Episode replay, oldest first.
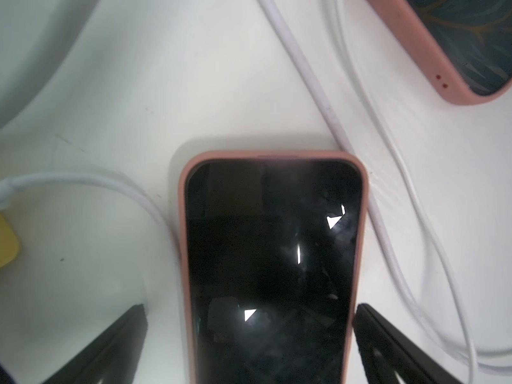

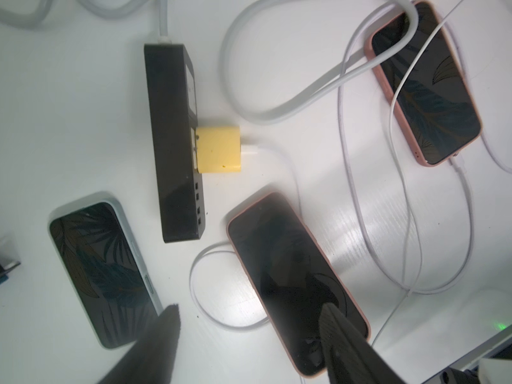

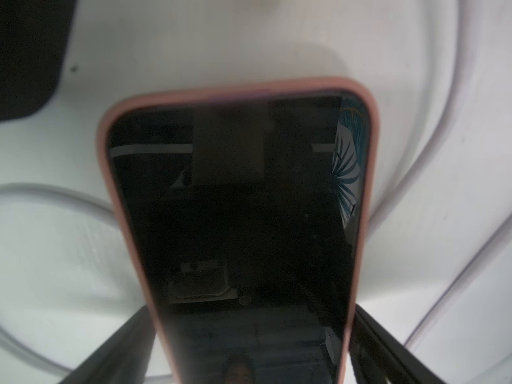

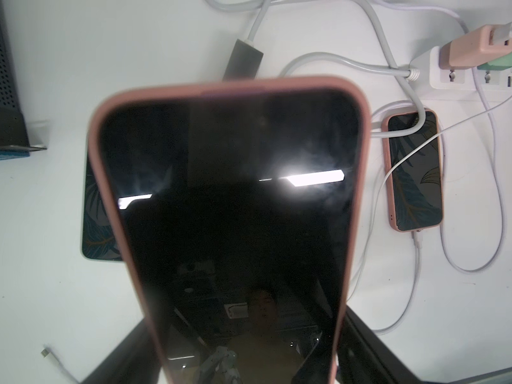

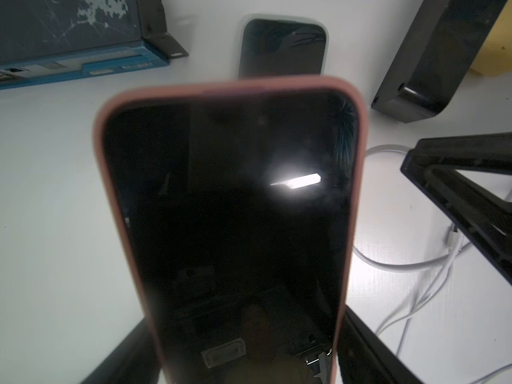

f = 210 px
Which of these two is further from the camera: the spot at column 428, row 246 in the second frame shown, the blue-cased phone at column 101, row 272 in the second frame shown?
spot at column 428, row 246 in the second frame shown
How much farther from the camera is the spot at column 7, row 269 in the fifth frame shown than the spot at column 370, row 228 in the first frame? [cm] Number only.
14.7
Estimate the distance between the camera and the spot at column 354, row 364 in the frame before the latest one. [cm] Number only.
7.9
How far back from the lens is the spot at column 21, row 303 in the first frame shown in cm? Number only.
9.0
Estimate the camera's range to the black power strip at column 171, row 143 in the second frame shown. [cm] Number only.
17.5
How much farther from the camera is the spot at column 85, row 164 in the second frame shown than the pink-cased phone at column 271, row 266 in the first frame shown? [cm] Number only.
12.8
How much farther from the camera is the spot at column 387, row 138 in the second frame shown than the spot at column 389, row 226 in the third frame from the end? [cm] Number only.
15.8
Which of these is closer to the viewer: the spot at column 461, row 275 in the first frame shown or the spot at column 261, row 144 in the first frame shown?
spot at column 261, row 144 in the first frame shown
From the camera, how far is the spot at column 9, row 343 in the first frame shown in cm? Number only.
9.3
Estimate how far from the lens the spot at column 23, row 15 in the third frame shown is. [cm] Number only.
4.3
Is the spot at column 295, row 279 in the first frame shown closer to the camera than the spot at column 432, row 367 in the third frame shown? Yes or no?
Yes.
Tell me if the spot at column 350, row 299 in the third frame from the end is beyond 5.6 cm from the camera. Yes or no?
Yes.
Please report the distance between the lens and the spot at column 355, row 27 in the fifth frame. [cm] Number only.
18.5
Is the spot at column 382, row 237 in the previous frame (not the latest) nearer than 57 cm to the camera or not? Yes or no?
Yes.
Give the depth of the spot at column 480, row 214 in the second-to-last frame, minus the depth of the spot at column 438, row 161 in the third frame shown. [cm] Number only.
25.1
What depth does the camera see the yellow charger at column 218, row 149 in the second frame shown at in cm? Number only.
20.0
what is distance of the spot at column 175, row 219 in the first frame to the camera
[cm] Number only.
9.1
